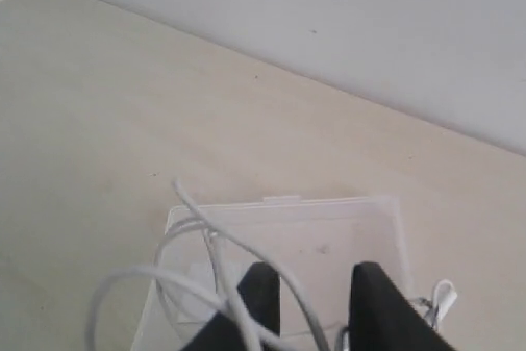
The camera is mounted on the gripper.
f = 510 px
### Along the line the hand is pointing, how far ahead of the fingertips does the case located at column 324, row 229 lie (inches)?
4.7

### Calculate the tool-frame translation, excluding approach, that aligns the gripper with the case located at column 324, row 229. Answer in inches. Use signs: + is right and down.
(0.2, 1.8)

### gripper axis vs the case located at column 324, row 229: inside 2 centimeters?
no

